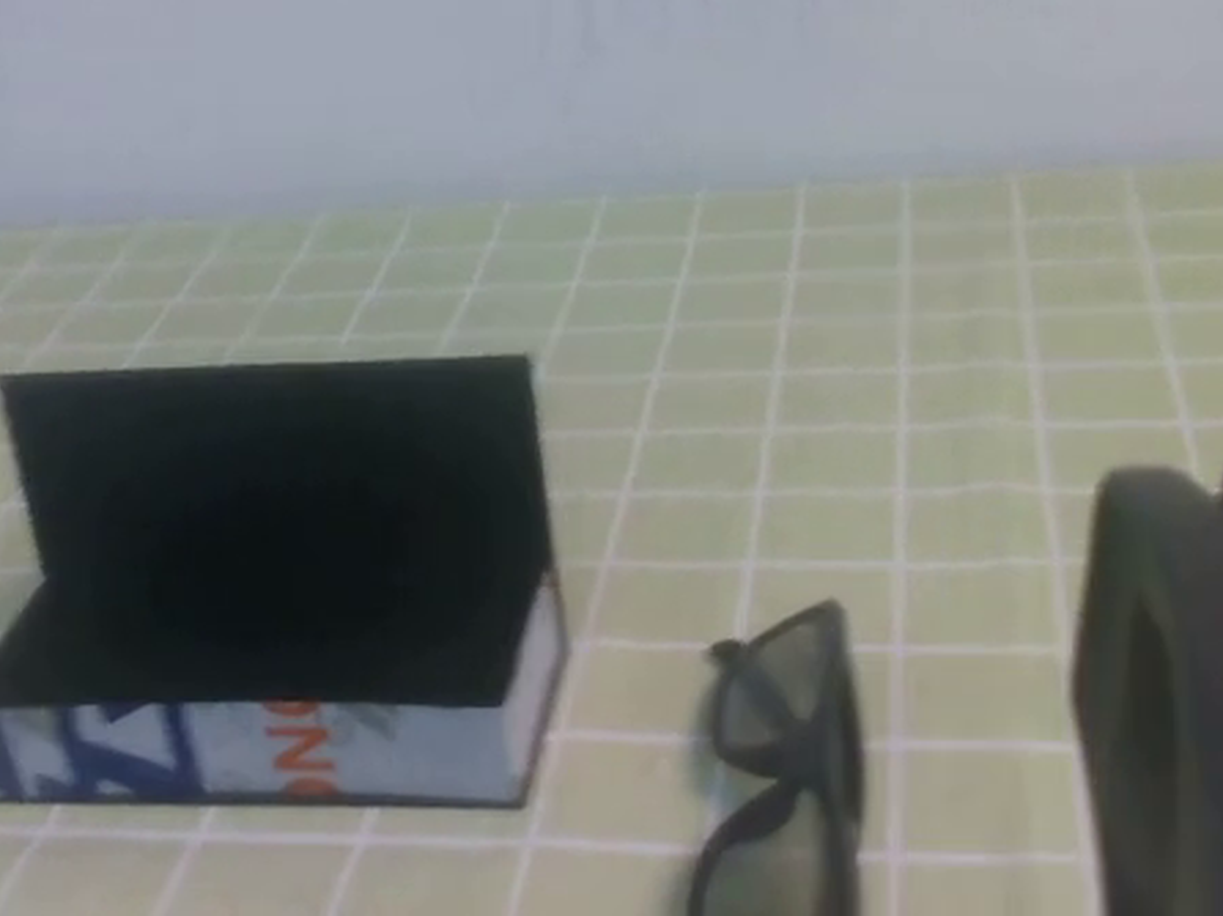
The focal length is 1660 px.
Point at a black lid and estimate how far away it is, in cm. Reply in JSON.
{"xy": [270, 530], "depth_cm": 49.3}
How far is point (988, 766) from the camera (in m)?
0.446
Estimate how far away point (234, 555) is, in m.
0.497
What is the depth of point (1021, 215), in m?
0.739
